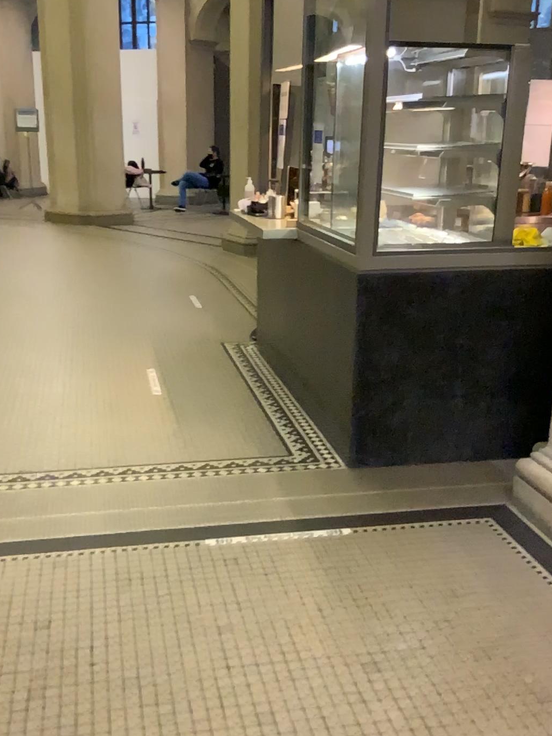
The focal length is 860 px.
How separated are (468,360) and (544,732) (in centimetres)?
209

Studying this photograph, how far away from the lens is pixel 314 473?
4068 mm

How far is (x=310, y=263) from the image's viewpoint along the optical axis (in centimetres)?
464

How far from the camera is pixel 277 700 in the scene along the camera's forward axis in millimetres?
2391

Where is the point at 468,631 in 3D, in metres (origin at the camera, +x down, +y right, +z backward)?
(0.85, 0.62, -2.76)

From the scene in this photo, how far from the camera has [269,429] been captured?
463cm

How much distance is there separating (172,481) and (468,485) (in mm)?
1354

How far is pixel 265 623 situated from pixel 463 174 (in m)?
2.80

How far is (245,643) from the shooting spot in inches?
105

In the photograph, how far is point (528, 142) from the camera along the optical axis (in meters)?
3.99

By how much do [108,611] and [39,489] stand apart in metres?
1.14

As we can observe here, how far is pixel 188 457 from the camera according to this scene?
423 centimetres

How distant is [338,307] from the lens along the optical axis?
4.38 metres

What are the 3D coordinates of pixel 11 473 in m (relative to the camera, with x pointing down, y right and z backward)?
(0.50, -1.24, -3.99)

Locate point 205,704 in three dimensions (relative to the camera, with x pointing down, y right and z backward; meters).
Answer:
(0.94, -0.20, -2.36)

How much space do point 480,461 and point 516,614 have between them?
141 cm

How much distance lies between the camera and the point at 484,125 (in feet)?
13.9
